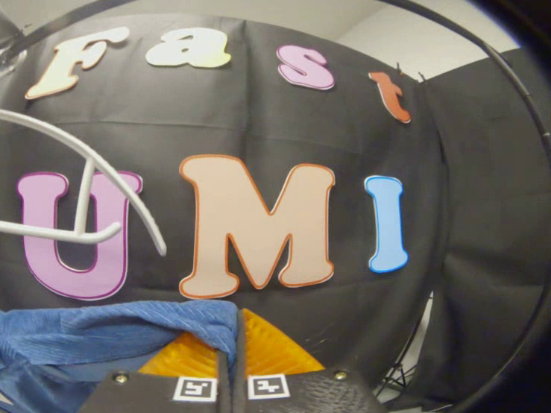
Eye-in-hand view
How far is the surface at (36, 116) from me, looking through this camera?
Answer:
around 28.9 centimetres
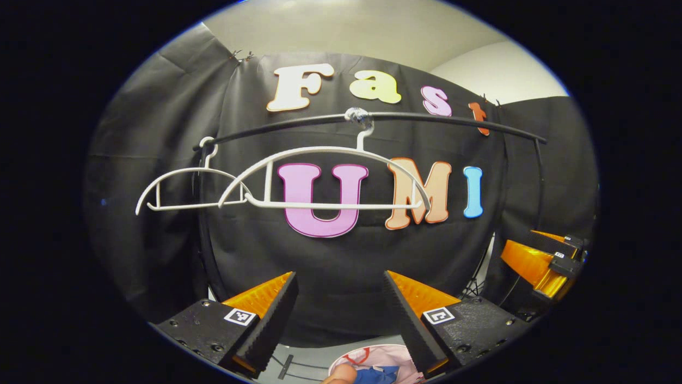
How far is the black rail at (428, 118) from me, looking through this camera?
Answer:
around 24.3 centimetres
